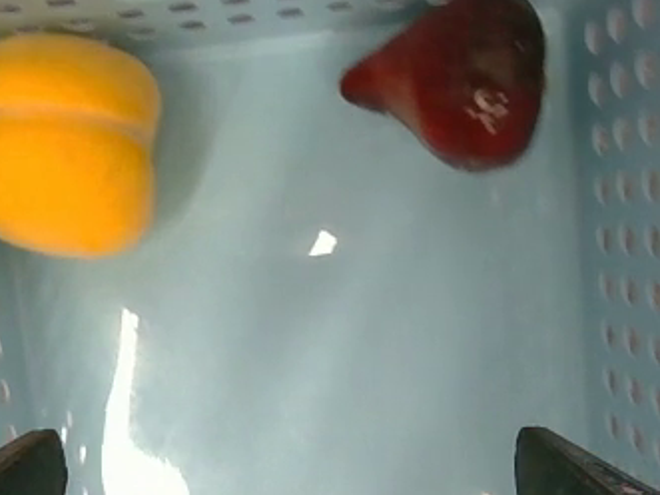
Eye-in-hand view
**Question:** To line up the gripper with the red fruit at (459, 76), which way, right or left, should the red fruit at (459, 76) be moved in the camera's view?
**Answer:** left

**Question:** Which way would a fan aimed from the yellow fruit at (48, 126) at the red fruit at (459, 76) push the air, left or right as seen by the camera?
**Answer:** right

